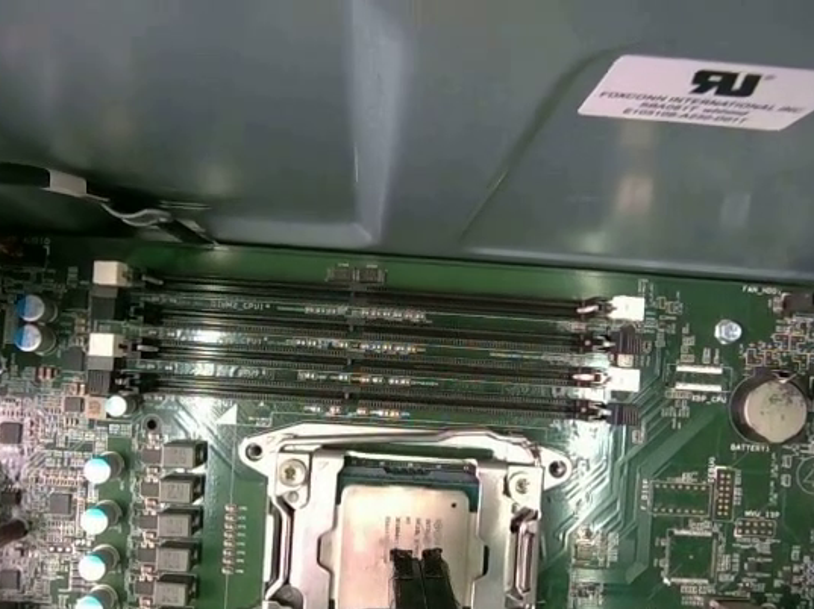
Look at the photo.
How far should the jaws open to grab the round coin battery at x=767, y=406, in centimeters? 2.3 cm
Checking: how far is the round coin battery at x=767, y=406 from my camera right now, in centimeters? 18.7 cm
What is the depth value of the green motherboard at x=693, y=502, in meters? 0.192 m
